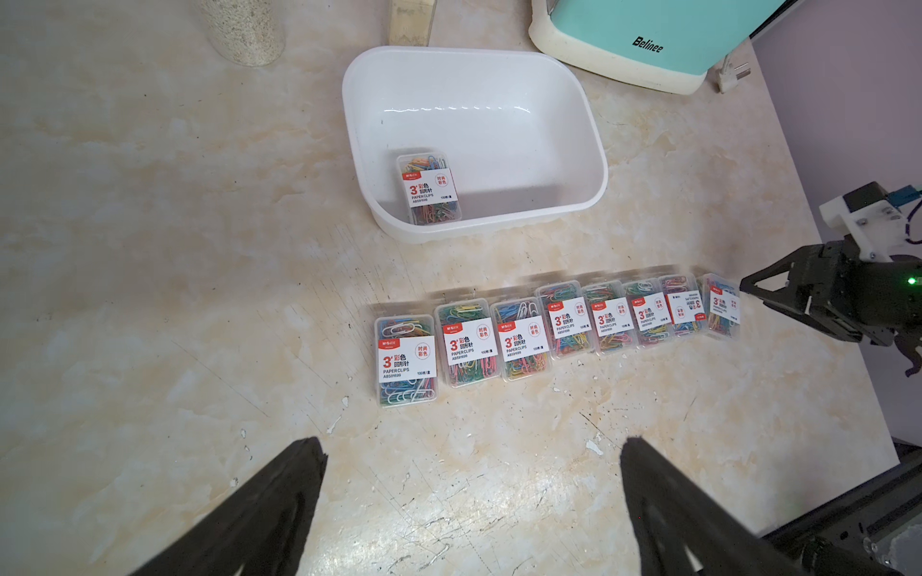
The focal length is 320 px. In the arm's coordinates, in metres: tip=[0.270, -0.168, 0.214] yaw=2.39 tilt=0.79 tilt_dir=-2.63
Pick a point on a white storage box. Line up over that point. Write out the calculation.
White storage box: pixel (474, 125)
Spot straight below the gripper: (400, 406)
Error right in the picture ≈ 0.070 m
Error up in the picture ≈ 0.275 m
Picture right, in the arm's axes = (cos(yaw), sin(yaw)) = (cos(2.39), sin(2.39)) = (-0.731, 0.683)
Picture up, in the arm's axes = (-sin(yaw), cos(yaw)) = (-0.683, -0.731)
Move = error right × picture right + error up × picture up = 0.070 × (-0.731, 0.683) + 0.275 × (-0.683, -0.731) = (-0.239, -0.153) m
New position = tip + move = (0.270, -0.168) + (-0.239, -0.153) = (0.031, -0.321) m
Distance to move = √((-0.239)² + (-0.153)²) = 0.284 m
Lined up before moving (within 0.02 m)? 0.284 ≥ 0.02, so no
